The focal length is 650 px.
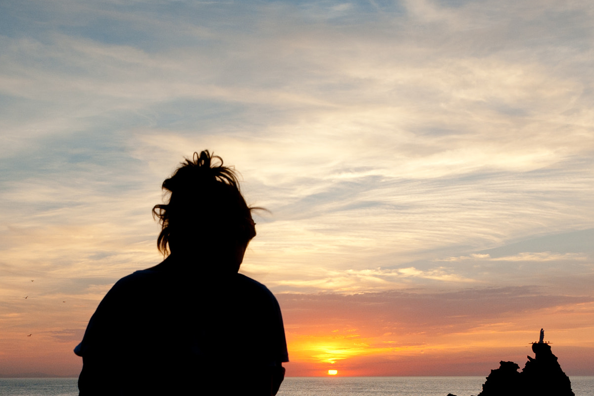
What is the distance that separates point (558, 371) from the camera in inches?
2155

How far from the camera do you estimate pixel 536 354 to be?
56752 millimetres

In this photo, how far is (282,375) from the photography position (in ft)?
7.98

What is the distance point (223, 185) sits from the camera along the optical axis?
2294mm

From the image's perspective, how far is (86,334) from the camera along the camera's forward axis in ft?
7.04

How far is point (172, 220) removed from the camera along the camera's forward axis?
231cm
